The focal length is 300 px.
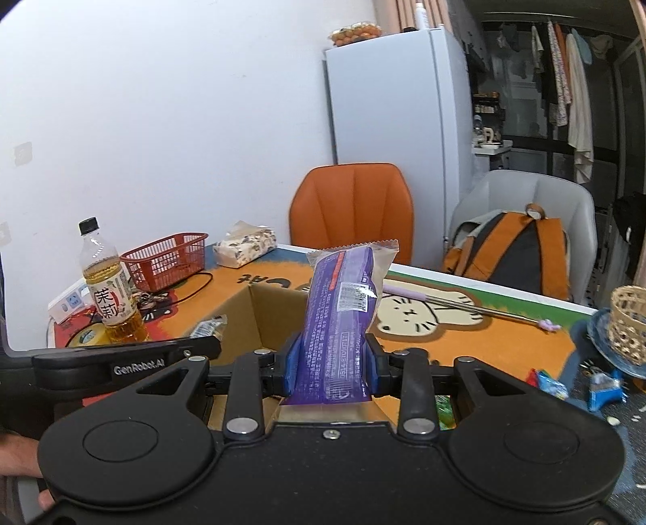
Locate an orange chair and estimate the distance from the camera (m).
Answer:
(353,210), 1.162 m

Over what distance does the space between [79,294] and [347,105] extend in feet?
3.797

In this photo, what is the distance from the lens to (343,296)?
14.0cm

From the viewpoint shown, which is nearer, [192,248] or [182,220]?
[192,248]

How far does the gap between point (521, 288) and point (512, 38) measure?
7.840 feet

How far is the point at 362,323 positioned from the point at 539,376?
0.255 meters

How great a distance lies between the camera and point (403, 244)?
107.0cm

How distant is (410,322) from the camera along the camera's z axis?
42.5 cm

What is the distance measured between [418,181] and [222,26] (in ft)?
3.052

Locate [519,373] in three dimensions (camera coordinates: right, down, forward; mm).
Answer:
(227, 128, 295)

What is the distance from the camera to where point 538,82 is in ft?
7.048

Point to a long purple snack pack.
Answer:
[345, 310]

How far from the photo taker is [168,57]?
2.090 feet

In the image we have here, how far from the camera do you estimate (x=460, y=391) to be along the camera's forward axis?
0.077 m

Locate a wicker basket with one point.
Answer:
[628, 322]

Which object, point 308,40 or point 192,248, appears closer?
point 192,248

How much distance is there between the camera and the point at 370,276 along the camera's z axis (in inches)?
5.88

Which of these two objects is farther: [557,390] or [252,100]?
[252,100]

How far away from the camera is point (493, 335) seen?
0.370 m

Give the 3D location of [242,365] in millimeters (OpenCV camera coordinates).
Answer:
(-27, 30, 86)
